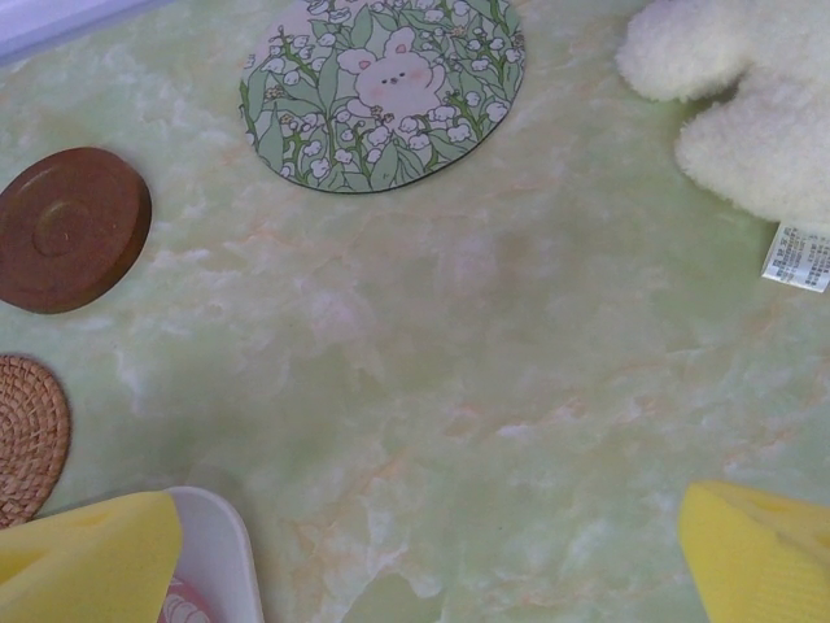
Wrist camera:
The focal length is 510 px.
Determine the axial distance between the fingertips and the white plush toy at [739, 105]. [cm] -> ~16.8 cm
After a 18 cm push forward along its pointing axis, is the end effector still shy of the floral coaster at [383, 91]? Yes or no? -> Yes
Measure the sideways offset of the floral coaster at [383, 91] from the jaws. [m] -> Left by 0.024 m
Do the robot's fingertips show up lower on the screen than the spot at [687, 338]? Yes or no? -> Yes
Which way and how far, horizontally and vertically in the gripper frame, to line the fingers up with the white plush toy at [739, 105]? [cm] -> Right by 13.9 cm and up by 6.3 cm
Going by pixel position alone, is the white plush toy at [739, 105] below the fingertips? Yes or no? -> No
